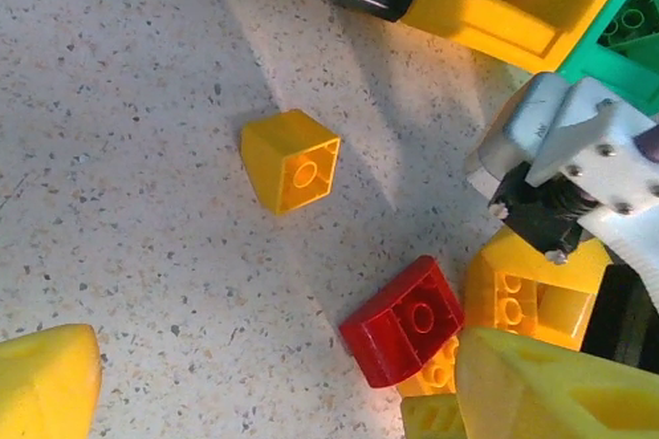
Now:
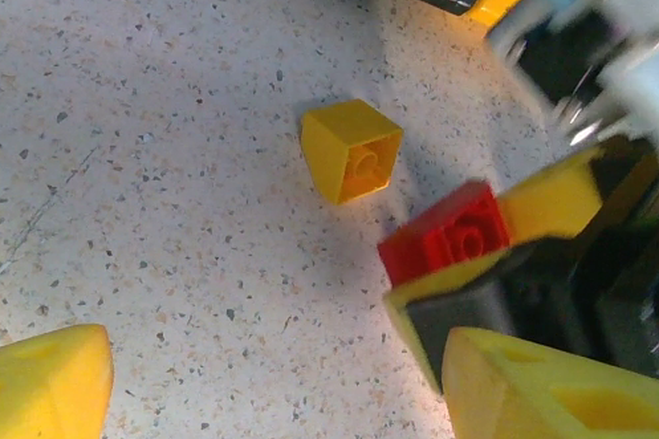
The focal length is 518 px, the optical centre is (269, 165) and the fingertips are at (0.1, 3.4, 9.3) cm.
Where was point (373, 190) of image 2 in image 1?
[315, 198]
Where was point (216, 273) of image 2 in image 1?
[159, 290]
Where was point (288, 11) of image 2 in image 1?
[224, 24]
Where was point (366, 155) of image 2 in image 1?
[305, 164]
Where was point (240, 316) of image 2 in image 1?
[185, 331]
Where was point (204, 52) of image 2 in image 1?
[140, 69]
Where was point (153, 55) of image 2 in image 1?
[86, 74]
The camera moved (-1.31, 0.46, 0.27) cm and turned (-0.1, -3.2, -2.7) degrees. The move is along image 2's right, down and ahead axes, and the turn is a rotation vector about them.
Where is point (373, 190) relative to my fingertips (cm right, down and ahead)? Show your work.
Match in image 1: (315, 198)
Lens distortion: small
Without the rotation = (315, 198) rotated by (0.1, 3.2, 2.7) degrees = (343, 200)
Parallax in x = 343 − 373 = -30 px
Pixels from centre = 343 − 269 = 74 px
Depth = (focal length × move right − pixels from centre × move ahead) ÷ parallax = (518 × (-1.31) − 74 × 0.27) ÷ (-30) = (-678.58 − 19.98) ÷ (-30) = -698.56 ÷ (-30) = 23.3 cm
Right of the camera = (x − centre x) × depth ÷ focal length = (373 − 269) × 23.3 ÷ 518 = 4.7 cm
Down from the camera = (y − centre y) × depth ÷ focal length = (190 − 165) × 23.3 ÷ 518 = 1.1 cm
From the fingertips = (right, down, depth) − fingertips = (4.7, 1.1, 23.3) − (0.1, 3.4, 9.3) = (4.6, -2.3, 14.0) cm
Between the fingers? no
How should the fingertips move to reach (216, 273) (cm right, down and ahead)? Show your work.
Match in image 1: (159, 290)
Lens distortion: small
Without the rotation = (159, 290) rotated by (0.1, 3.2, 2.7) degrees = (183, 283)
Parallax in x = 183 − 216 = -33 px
Pixels from centre = 183 − 269 = -86 px
Depth = (focal length × move right − pixels from centre × move ahead) ÷ parallax = (518 × (-1.31) − (-86) × 0.27) ÷ (-33) = (-678.58 − (-23.22)) ÷ (-33) = -655.36 ÷ (-33) = 19.9 cm
Right of the camera = (x − centre x) × depth ÷ focal length = (216 − 269) × 19.9 ÷ 518 = -2.0 cm
Down from the camera = (y − centre y) × depth ÷ focal length = (273 − 165) × 19.9 ÷ 518 = 4.1 cm
From the fingertips = (right, down, depth) − fingertips = (-2.0, 4.1, 19.9) − (0.1, 3.4, 9.3) = (-2.1, 0.7, 10.6) cm
Between the fingers? no
